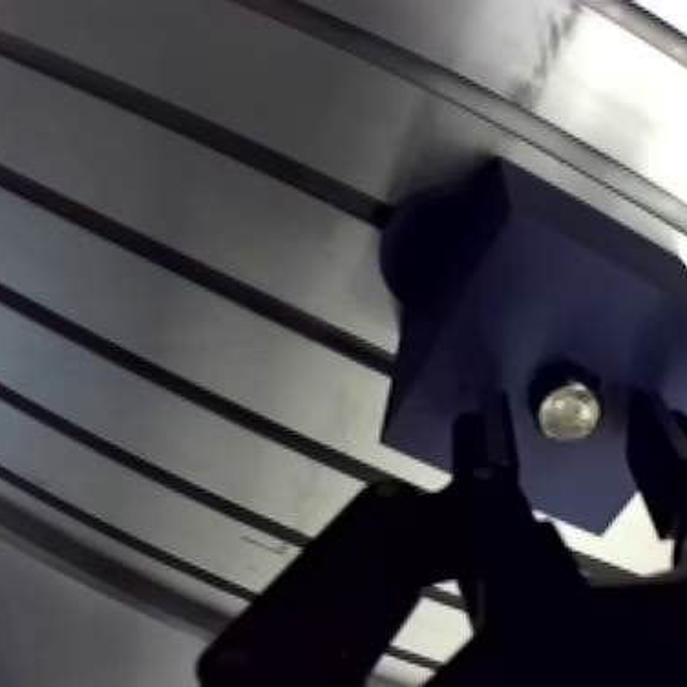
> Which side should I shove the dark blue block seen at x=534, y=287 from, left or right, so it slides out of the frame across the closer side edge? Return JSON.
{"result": "left"}
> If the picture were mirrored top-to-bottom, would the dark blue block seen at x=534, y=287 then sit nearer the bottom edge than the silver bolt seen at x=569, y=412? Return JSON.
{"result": "yes"}
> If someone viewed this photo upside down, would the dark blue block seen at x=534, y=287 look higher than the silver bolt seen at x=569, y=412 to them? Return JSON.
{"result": "no"}
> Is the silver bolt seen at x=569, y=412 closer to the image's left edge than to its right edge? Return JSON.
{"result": "no"}
